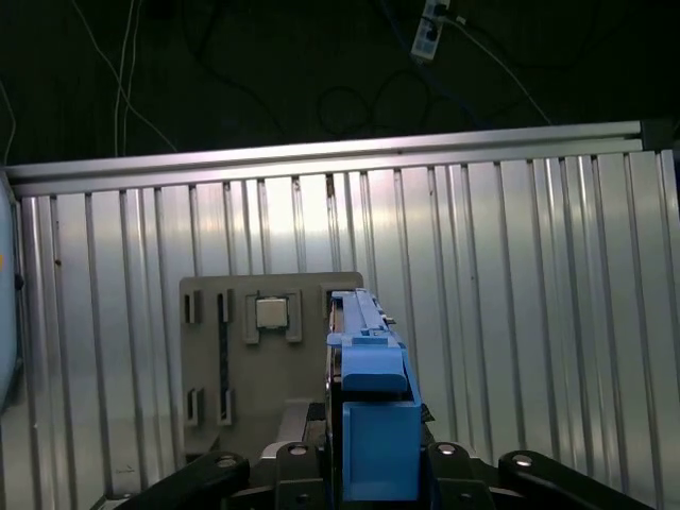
Which has the larger depth value, the surface at column 419, row 434 or the surface at column 44, row 315? Return JSON.
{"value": "surface at column 44, row 315"}
Would you say the surface at column 221, row 470 is behind the surface at column 452, row 96, depth-wise, from the camera's view? Return JSON.
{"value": false}
Need depth of the surface at column 79, row 330 from the camera. Give it in centimetres. Return JSON.
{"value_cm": 47.9}
Could you estimate how far the surface at column 26, row 449 is from the camera, in centimetres? Return JSON.
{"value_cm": 47.3}
What's the distance from my viewpoint to the surface at column 33, row 391, in centimetres? Return JSON.
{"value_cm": 47.6}
Estimate how far the surface at column 452, row 96 lies from the surface at column 221, row 470 in the physical scene. Give it in centimetres. Return JSON.
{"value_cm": 143.3}
